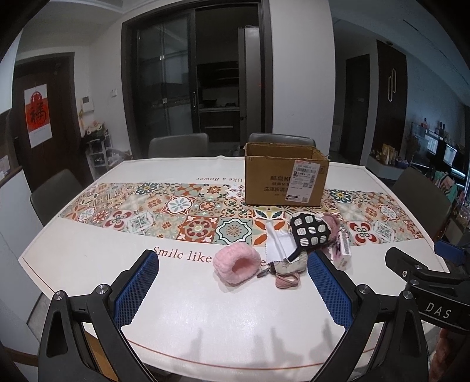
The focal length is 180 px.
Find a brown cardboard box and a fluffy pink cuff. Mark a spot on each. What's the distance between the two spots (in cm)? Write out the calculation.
Brown cardboard box: pixel (268, 162), depth ≈ 45.4 cm
Fluffy pink cuff: pixel (237, 261), depth ≈ 30.9 cm
Difference across the image ≈ 22.3 cm
Depth difference = 45.4 - 30.9 = 14.5 cm
Straight-line distance = √(difference across the image² + depth difference²) = √(22.3² + 14.5²) = 26.6 cm
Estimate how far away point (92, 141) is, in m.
1.54
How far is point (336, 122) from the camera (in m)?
3.08
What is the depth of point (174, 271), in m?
0.34
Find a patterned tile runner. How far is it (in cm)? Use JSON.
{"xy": [214, 214], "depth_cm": 50.5}
